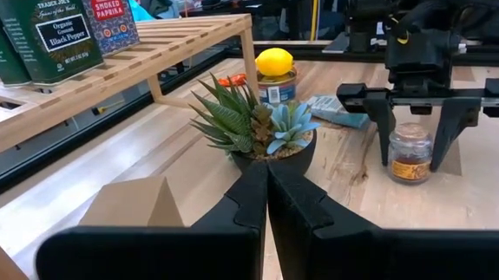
The photo shows the potted succulent, relative to the cardboard box at <133, 202>, on the right.
the depth move for the cardboard box at <133, 202> to reach the potted succulent, relative to the camera, is farther
Along the image's vertical axis, the potted succulent is displaced from the cardboard box at <133, 202> in this direction: up.
Vertical direction of the small round spice jar from the cardboard box at <133, 202> in the frame: up
